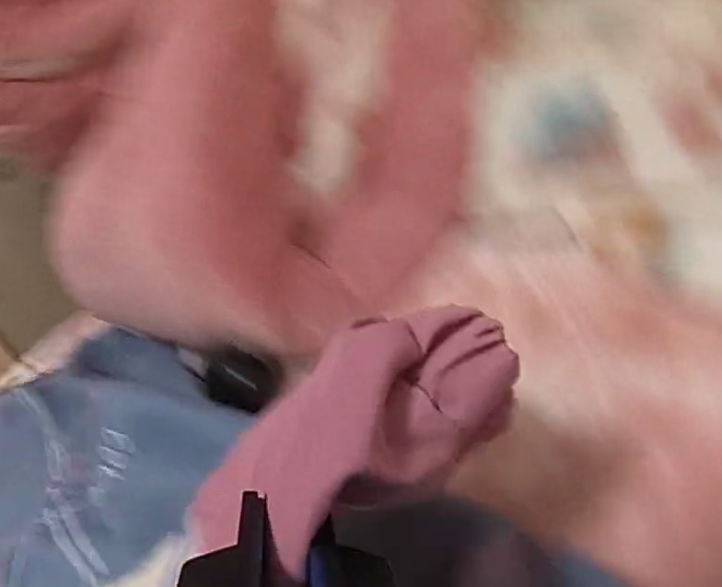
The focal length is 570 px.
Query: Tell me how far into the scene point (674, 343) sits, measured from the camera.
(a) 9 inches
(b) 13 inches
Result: (a)
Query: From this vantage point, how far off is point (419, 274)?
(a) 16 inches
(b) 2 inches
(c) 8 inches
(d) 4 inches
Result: (a)
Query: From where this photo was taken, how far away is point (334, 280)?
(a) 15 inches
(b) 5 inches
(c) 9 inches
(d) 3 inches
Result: (a)
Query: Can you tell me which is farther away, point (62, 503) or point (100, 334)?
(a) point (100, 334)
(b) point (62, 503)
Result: (a)
